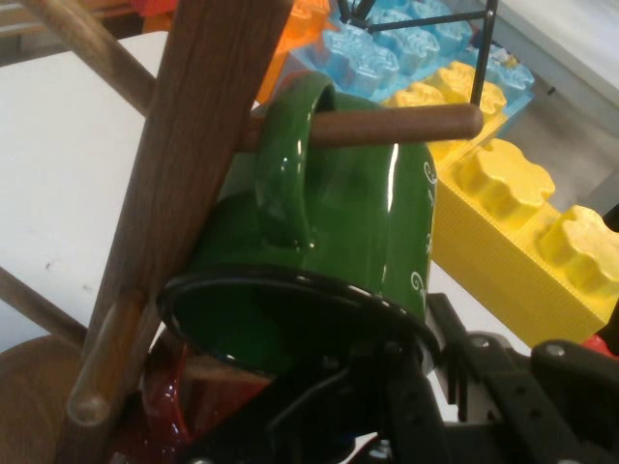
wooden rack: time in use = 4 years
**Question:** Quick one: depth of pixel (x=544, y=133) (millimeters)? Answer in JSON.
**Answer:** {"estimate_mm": 2314}

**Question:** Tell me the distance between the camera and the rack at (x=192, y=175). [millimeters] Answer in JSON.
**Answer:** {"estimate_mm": 154}

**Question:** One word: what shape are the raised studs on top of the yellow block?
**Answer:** Flower

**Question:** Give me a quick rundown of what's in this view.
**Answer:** A green mug with a dark rim hangs by its handle on a peg of a brown wooden rack, with a black gripper right at its rim. Something glossy and red sits lower down by the rack. Behind are big yellow, blue and orange toy-like blocks and a white surface.

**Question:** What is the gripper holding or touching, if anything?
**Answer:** Looks like the green mug's rim

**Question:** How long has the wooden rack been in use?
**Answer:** 4 years

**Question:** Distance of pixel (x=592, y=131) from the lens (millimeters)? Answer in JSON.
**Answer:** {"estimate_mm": 2498}

